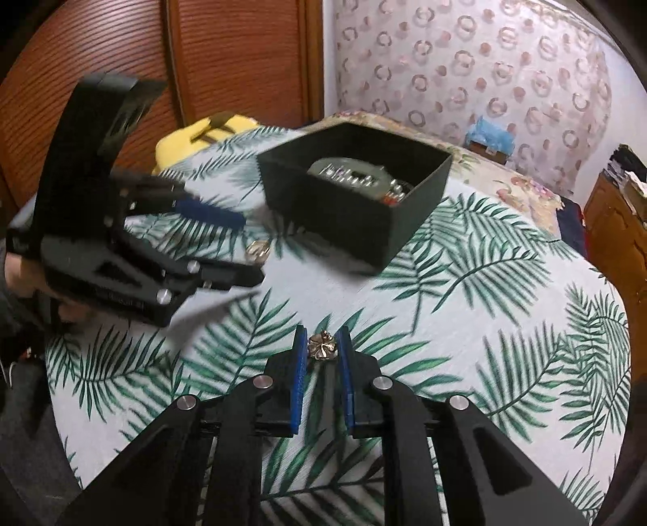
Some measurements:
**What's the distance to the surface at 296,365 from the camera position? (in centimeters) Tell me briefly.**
Looking through the camera, the surface at 296,365 is about 9.1 centimeters away.

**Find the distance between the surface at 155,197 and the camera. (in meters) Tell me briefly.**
Along the camera's viewing axis, the surface at 155,197 is 0.144 meters out.

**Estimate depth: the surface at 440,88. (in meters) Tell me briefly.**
Seen from the camera, the surface at 440,88 lies at a depth of 1.349 meters.

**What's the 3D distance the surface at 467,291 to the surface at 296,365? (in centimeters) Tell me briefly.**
The surface at 467,291 and the surface at 296,365 sit about 13.7 centimeters from each other.

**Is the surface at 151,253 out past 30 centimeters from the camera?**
No.

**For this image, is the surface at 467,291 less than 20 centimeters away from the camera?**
Yes.

